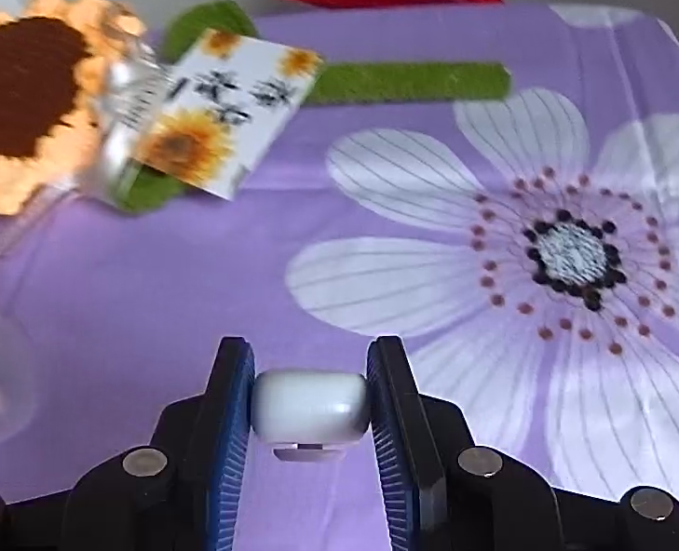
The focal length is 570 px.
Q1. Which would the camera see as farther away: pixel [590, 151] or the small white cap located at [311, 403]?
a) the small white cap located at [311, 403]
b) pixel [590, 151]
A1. b)

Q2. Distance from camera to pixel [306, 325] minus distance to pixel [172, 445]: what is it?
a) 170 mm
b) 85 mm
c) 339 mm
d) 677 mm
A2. a)

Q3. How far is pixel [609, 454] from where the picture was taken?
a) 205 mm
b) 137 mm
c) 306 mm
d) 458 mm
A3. a)

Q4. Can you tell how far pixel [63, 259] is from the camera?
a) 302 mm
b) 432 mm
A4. a)

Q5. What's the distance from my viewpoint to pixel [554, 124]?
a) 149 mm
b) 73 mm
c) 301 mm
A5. c)

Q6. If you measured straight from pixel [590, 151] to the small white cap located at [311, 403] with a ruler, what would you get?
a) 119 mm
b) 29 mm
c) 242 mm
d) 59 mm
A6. c)

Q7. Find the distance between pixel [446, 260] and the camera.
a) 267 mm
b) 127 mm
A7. a)

